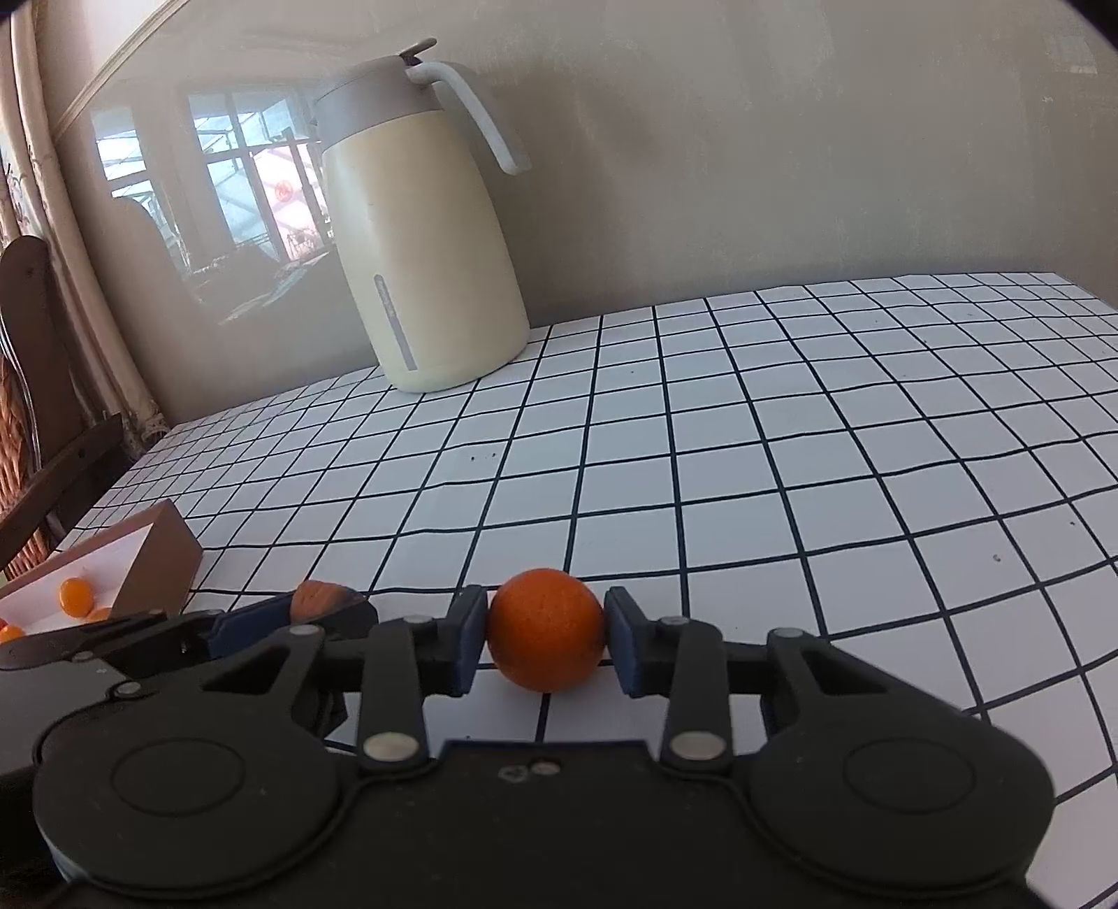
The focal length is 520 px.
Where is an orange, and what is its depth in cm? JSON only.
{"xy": [545, 629], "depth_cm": 12.4}
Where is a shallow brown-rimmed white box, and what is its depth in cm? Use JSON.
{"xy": [141, 563], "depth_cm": 22.4}
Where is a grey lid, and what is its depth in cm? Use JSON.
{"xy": [374, 93], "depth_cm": 28.3}
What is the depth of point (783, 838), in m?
0.04
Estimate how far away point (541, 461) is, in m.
0.28
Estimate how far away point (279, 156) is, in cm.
42.3
